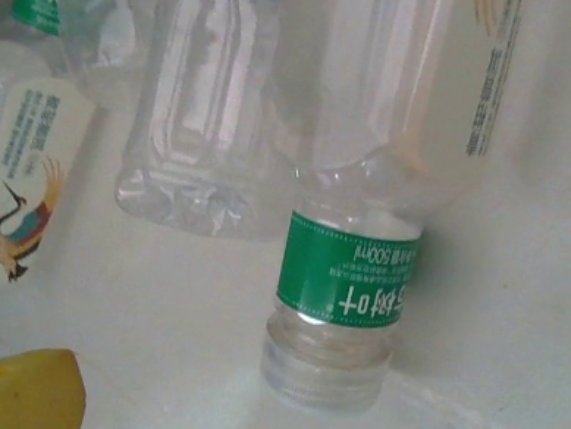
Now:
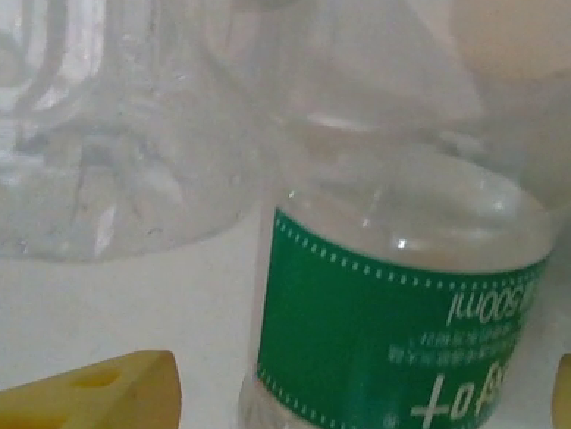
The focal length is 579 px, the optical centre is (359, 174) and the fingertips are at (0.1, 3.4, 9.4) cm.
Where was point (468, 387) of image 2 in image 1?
[366, 297]
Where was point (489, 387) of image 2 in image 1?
[378, 303]
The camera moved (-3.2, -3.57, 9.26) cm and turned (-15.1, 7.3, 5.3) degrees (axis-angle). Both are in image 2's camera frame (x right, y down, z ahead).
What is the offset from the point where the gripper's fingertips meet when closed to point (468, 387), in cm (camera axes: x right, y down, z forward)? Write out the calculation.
In image 1: (366, 297)
Lens distortion: small
Corrected for the turn = (366, 297) rotated by (15.1, -7.3, -5.3) degrees = (296, 145)
Shift in y = 145 - 387 = -242 px
Pixels from centre = 145 - 174 = -29 px
Depth = (focal length * move down - pixels from centre * move ahead) / shift = (579 * (-3.57) - (-29) * 9.26) / (-242) = (-2067.03 - (-268.54)) / (-242) = -1798.49 / (-242) = 7.4 cm
Right of the camera = (x - centre x) * depth / focal length = (468 - 359) * 7.4 / 579 = 1.4 cm
Down from the camera = (y - centre y) * depth / focal length = (387 - 174) * 7.4 / 579 = 2.7 cm
Offset = (right, down, depth) - fingertips = (1.4, 2.7, 7.4) - (0.1, 3.4, 9.4) = (1.3, -0.7, -2.0) cm
Between the fingers? maybe
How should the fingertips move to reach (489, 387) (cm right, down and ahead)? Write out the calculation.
In image 1: (378, 303)
Lens distortion: small
Corrected for the turn = (378, 303) rotated by (15.1, -7.3, -5.3) degrees = (309, 150)
Shift in y = 150 - 387 = -237 px
Pixels from centre = 150 - 174 = -24 px
Depth = (focal length * move down - pixels from centre * move ahead) / shift = (579 * (-3.57) - (-24) * 9.26) / (-237) = (-2067.03 - (-222.24)) / (-237) = -1844.79 / (-237) = 7.8 cm
Right of the camera = (x - centre x) * depth / focal length = (489 - 359) * 7.8 / 579 = 1.8 cm
Down from the camera = (y - centre y) * depth / focal length = (387 - 174) * 7.8 / 579 = 2.9 cm
Offset = (right, down, depth) - fingertips = (1.8, 2.9, 7.8) - (0.1, 3.4, 9.4) = (1.7, -0.5, -1.6) cm
Between the fingers? maybe
